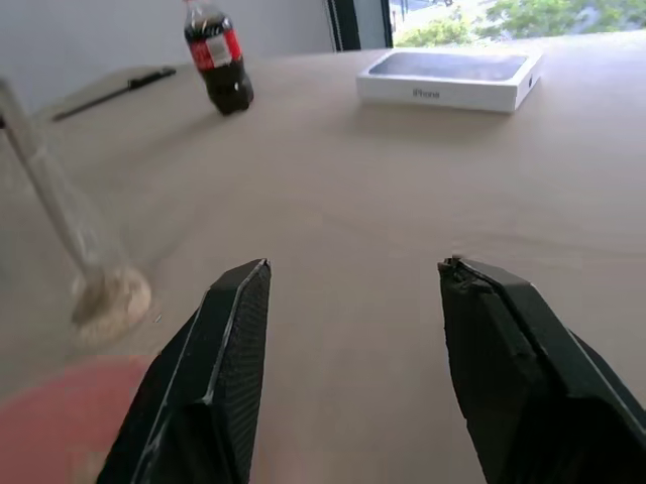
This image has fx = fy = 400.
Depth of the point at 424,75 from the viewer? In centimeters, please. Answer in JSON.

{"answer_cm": 39.3}

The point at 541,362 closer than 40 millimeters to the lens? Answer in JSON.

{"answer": false}

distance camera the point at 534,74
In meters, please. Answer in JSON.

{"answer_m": 0.378}

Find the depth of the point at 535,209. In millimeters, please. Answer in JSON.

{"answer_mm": 258}

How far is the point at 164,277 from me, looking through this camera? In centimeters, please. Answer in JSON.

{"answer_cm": 29.4}

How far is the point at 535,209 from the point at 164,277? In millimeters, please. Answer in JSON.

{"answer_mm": 263}

